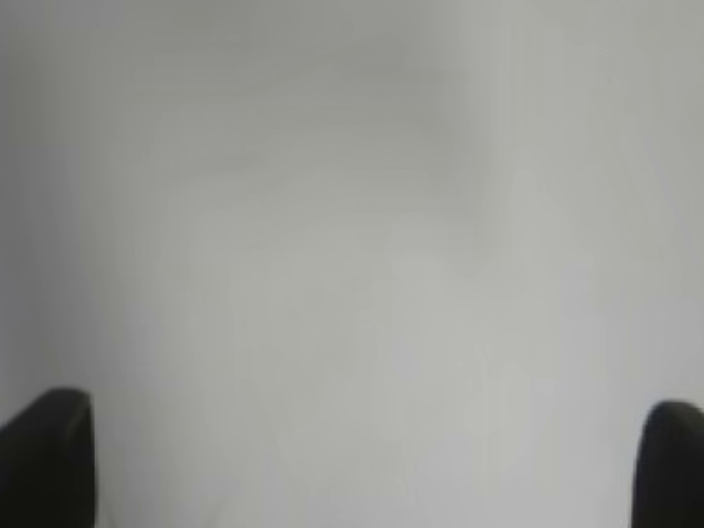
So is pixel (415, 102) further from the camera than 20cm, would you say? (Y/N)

Y

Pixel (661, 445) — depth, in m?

It's roughly 0.112m from the lens.

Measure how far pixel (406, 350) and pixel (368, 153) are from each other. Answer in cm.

It comes to 6.2cm.

